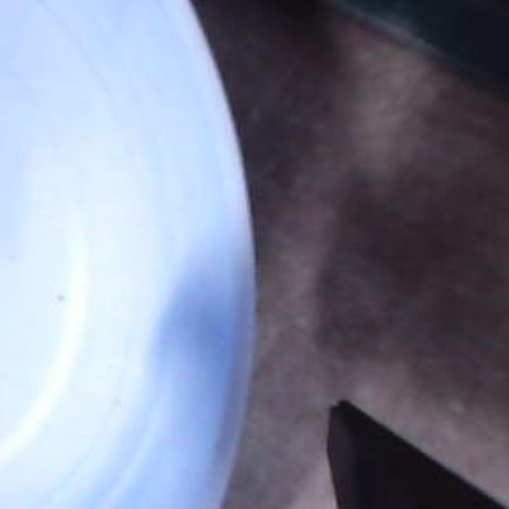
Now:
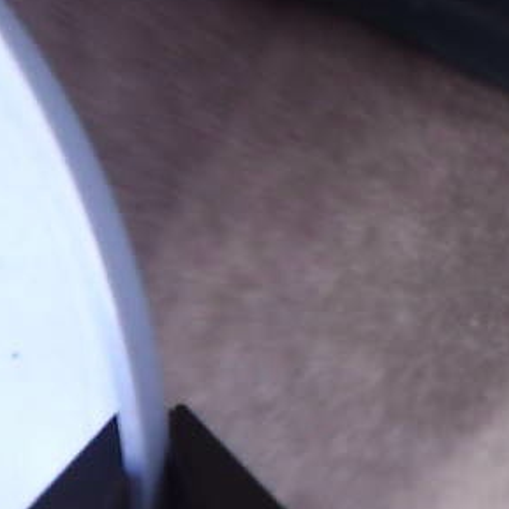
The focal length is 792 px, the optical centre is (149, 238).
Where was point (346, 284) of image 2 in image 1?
[287, 344]
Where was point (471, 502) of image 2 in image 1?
out of view
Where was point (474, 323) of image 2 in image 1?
[451, 404]
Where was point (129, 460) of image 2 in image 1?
on the gripper
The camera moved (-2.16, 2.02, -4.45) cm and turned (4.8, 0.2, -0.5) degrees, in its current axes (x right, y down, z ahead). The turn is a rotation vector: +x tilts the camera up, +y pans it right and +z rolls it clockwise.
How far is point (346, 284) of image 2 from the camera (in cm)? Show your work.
In image 1: (287, 344)
Lens distortion: small
With the camera's turn undone = (287, 344) rotated by (-4.8, -0.2, 0.5) degrees = (285, 414)
Disparity in y = 414 − 284 = 130 px
Pixels from centre = 414 − 238 = 176 px
Depth = (focal length × move down − pixels from centre × move ahead) / disparity = (792 × 2.02 − 176 × (-4.45)) / 130 = (1599.84 − (-783.2)) / 130 = 2383.04 / 130 = 18.3 cm
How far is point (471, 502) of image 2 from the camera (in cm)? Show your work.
In image 1: out of view, so can't triangulate
Estimated depth ≈ 17.4 cm
